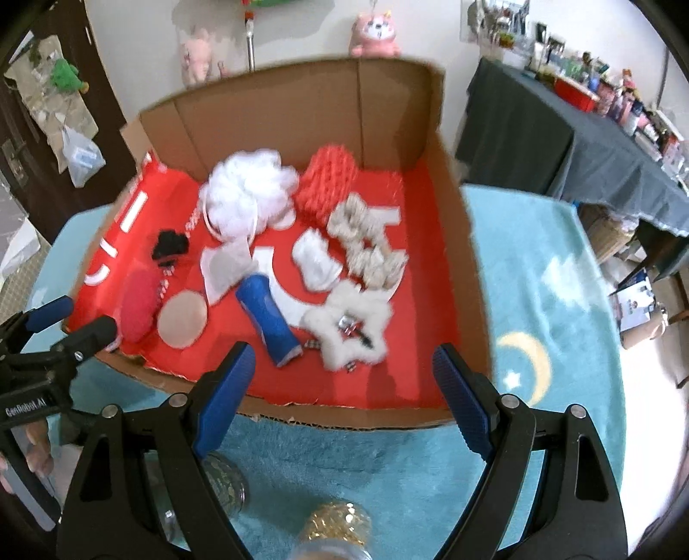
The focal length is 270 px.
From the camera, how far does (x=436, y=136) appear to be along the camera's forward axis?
0.683 feet

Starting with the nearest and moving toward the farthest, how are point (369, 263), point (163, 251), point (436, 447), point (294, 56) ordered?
point (436, 447), point (369, 263), point (163, 251), point (294, 56)

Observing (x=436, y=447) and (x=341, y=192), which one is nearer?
(x=436, y=447)

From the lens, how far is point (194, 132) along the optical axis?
25.1cm

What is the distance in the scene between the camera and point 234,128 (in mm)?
251

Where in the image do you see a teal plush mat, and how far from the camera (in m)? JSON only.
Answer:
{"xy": [538, 302], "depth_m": 0.193}

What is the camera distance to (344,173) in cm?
22.6

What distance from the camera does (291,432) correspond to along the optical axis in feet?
0.525

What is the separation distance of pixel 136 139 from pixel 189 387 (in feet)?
1.008

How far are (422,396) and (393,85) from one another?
0.864 ft

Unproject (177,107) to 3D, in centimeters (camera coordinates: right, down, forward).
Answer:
(-19.0, -19.4, 21.8)

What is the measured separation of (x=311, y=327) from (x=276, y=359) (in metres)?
0.035

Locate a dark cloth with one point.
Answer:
(581,141)

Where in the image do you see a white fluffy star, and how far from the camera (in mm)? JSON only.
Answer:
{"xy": [348, 327], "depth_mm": 185}

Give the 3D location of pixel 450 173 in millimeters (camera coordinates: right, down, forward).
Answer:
(81, -76, 178)

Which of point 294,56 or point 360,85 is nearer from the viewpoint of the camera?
point 360,85

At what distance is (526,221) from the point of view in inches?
9.64

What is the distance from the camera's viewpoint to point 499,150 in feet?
2.314

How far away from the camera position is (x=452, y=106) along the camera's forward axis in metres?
0.913

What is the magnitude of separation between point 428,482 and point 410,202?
0.250 m
